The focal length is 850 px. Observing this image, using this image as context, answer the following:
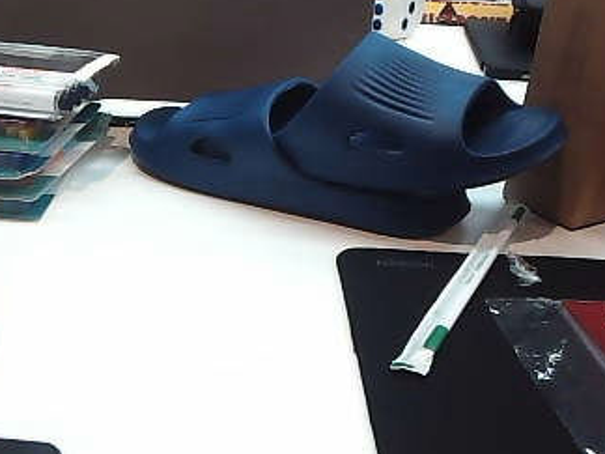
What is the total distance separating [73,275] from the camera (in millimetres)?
502

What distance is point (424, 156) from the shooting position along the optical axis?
55.7 centimetres

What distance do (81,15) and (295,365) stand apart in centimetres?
43.3

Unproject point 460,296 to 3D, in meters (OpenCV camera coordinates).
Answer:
(0.090, 0.040, 0.495)

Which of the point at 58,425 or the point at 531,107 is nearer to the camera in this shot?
the point at 58,425

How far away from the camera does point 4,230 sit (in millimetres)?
551

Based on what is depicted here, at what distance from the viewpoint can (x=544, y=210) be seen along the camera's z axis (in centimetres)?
63.4

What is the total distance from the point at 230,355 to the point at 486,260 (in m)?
0.19

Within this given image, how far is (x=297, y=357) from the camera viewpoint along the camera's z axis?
0.44 metres

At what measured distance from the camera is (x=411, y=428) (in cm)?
38.9

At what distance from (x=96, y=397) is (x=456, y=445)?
0.17 meters

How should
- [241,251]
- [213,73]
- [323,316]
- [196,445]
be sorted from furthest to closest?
[213,73], [241,251], [323,316], [196,445]

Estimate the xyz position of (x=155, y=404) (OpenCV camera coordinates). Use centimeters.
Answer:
(-6.9, 8.4, 39.4)

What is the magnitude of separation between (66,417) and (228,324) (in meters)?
0.12

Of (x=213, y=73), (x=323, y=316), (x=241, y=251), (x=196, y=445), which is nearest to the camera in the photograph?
(x=196, y=445)

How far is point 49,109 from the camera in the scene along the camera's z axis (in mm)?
590

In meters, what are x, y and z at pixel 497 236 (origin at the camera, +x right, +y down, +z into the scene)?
(0.128, 0.006, 0.576)

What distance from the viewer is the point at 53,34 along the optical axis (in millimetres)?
735

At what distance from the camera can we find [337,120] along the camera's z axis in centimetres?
57.3

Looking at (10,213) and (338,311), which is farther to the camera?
(10,213)

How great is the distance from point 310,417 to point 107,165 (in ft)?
1.15

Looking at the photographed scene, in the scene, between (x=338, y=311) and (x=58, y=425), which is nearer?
(x=58, y=425)

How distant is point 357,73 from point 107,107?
0.933ft
